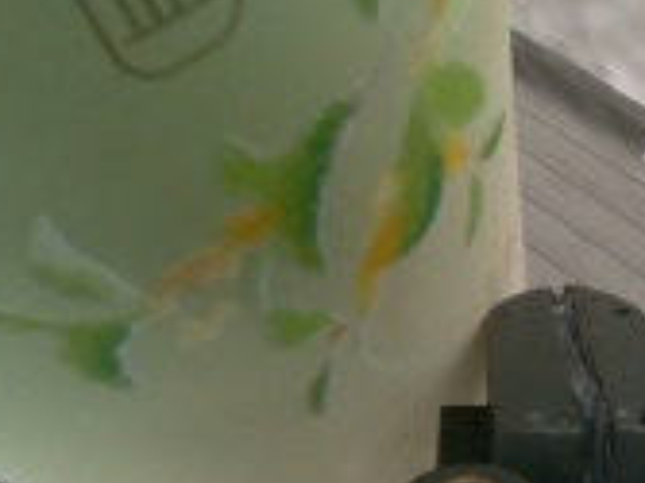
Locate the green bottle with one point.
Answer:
[56, 175]

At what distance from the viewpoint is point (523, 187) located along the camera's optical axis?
0.200 meters

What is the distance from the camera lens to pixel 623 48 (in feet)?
0.648

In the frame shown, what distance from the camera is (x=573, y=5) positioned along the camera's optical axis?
202 mm

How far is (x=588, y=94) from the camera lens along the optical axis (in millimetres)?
210

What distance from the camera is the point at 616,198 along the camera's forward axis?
193mm

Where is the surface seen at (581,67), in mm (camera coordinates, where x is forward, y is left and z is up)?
(215, -67, 46)

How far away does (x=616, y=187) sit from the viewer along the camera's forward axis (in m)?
0.194

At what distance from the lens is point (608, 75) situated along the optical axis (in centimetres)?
20.8

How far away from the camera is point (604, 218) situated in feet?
0.626
